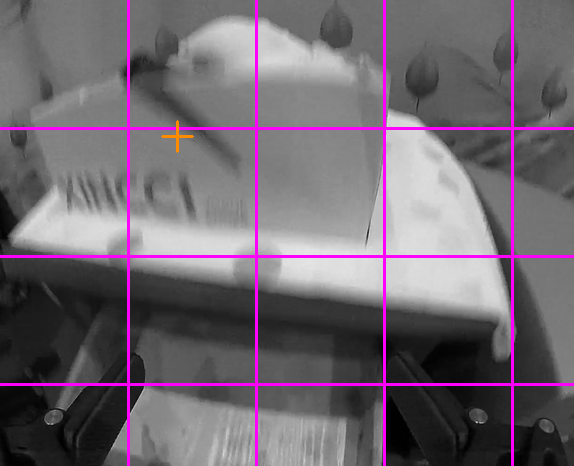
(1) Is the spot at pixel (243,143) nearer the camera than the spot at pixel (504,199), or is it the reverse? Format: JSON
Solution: {"result": "spot at pixel (243,143)"}
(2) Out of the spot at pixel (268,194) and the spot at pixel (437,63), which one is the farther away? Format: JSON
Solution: {"result": "spot at pixel (437,63)"}
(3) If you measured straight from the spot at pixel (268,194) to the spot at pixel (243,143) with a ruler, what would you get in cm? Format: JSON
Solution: {"result_cm": 3.6}
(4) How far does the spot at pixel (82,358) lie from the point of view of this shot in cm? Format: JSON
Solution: {"result_cm": 26.7}
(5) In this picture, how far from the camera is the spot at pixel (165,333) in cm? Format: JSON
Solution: {"result_cm": 37.2}
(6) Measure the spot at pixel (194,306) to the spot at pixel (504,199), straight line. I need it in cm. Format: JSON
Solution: {"result_cm": 42.1}
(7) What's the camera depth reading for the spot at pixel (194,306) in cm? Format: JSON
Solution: {"result_cm": 17.2}
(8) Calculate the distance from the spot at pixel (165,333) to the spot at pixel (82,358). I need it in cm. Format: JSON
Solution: {"result_cm": 13.1}
